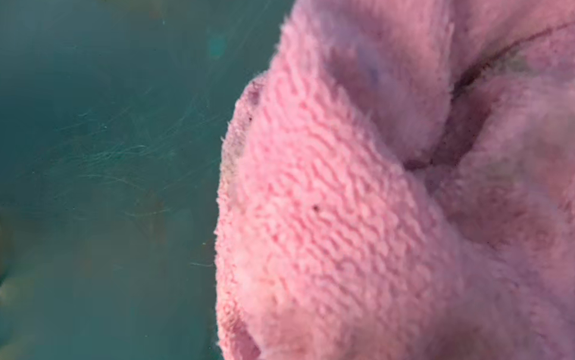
the spot at (122, 341) range from camera: 0.224 meters
the spot at (218, 9)–the spot at (379, 199) distance: 0.160 meters
lens-to-spot at (496, 168) distance: 0.088 meters
